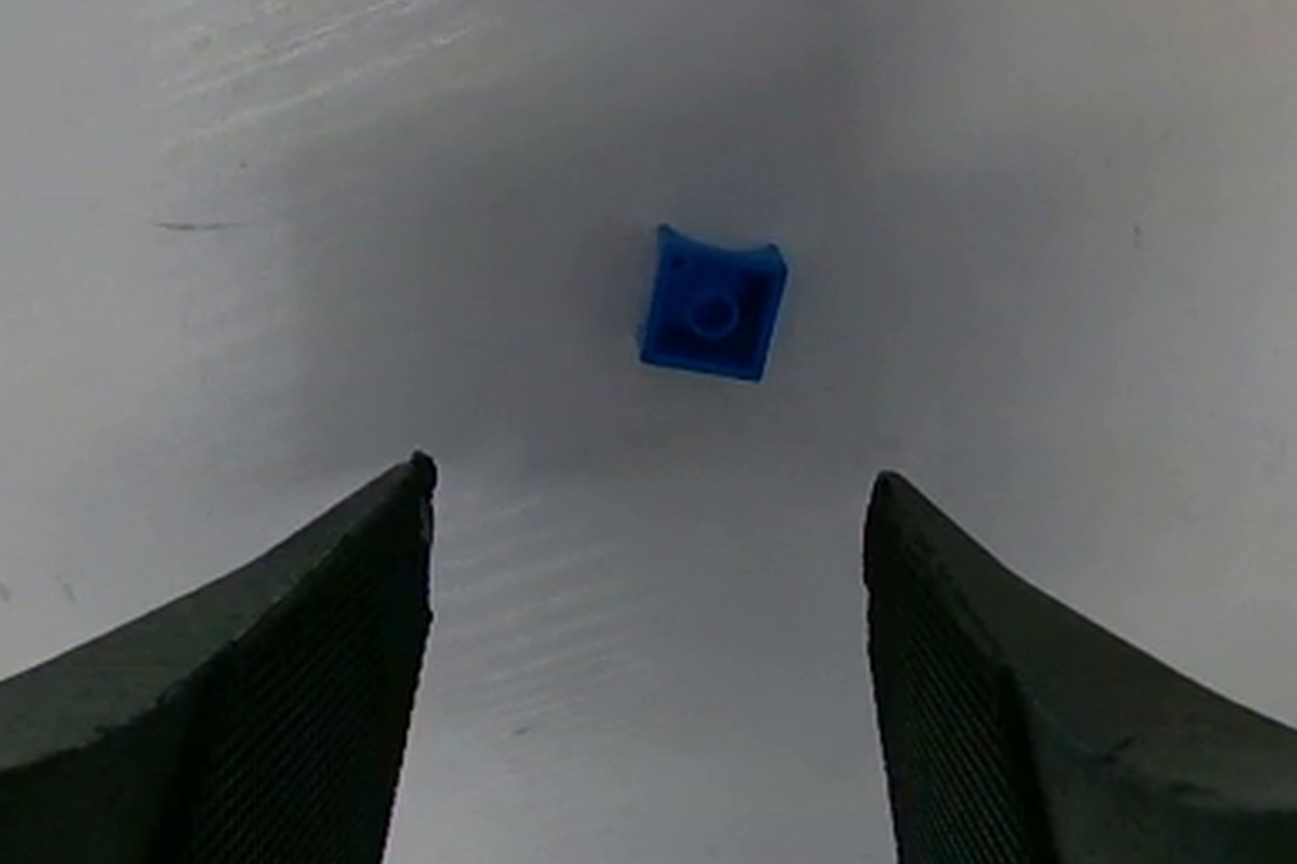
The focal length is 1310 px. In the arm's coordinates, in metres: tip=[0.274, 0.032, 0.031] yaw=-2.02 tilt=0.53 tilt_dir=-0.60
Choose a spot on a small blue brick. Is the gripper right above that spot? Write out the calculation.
Small blue brick: pixel (718, 301)
Going straight down, the gripper lands at: (636, 400)
Offset right in the image: about 0.011 m
Offset up in the image: about 0.015 m
Image right, in the arm's axes = (cos(yaw), sin(yaw)) = (cos(-2.02), sin(-2.02)) = (-0.434, -0.901)
Image up, in the arm's axes = (-sin(yaw), cos(yaw)) = (0.901, -0.434)
Move = offset right * image right + offset up * image up = 0.011 * (-0.434, -0.901) + 0.015 * (0.901, -0.434) = (0.009, -0.016) m
Goal = tip + move = (0.274, 0.032) + (0.009, -0.016) = (0.283, 0.016) m
Distance to move = sqrt(0.009^2 + (-0.016)^2) = 0.018 m
Lined up (within 0.02 m)? 0.018 < 0.02, so yes
